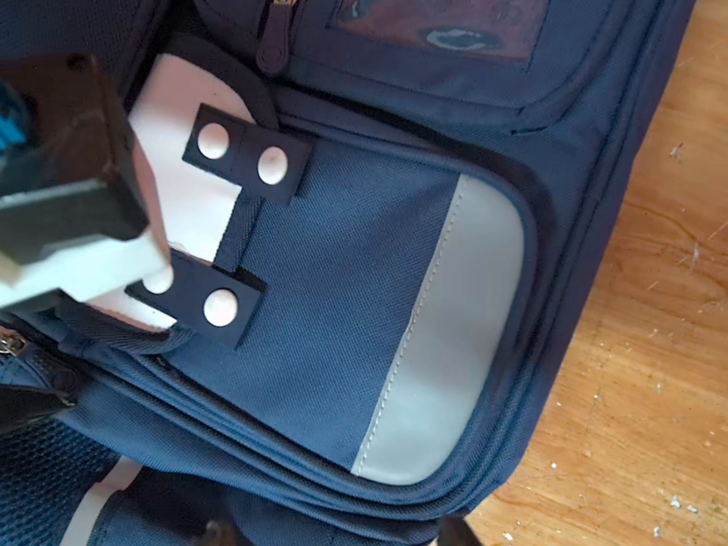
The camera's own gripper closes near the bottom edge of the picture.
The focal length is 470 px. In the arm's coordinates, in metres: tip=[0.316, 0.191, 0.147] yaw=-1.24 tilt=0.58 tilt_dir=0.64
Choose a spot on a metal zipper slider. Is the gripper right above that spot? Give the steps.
Metal zipper slider: at (273, 50)
Where the gripper would land: (376, 441)
Offset right in the image ≈ -0.040 m
Offset up in the image ≈ 0.143 m
Image right, in the arm's axes = (cos(yaw), sin(yaw)) = (cos(-1.24), sin(-1.24)) = (0.325, -0.946)
Image up, in the arm's axes = (-sin(yaw), cos(yaw)) = (0.946, 0.325)
Move = offset right * image right + offset up * image up = -0.040 * (0.325, -0.946) + 0.143 * (0.946, 0.325) = (0.122, 0.084) m
Target = tip + move = (0.316, 0.191) + (0.122, 0.084) = (0.438, 0.275) m
Distance to move = sqrt(0.122^2 + 0.084^2) = 0.148 m
Lined up (within 0.02 m)? 0.148 >= 0.02, so no
